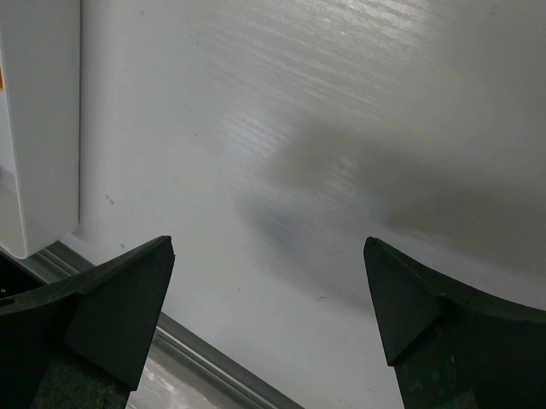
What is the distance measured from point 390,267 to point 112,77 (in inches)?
7.10

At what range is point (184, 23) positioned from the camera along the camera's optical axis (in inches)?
6.18

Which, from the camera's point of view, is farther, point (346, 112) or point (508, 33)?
point (346, 112)

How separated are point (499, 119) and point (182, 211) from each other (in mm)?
174

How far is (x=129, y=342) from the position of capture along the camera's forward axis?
107 millimetres

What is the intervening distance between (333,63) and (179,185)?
11.7 cm

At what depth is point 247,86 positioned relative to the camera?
0.516 feet

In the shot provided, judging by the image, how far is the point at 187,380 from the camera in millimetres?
303

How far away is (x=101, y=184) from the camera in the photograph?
23.7 centimetres

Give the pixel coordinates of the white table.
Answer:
(358, 94)

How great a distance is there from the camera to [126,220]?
242 millimetres

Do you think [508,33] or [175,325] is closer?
[508,33]

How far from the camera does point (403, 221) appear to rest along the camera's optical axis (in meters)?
0.154

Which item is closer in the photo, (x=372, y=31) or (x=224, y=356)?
(x=372, y=31)

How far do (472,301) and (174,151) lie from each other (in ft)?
0.545

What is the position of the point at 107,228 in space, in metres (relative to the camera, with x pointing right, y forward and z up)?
(-0.134, 0.258, -0.021)

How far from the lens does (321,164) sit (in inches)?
6.25

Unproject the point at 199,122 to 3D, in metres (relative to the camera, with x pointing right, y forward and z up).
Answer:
(-0.043, 0.178, 0.042)
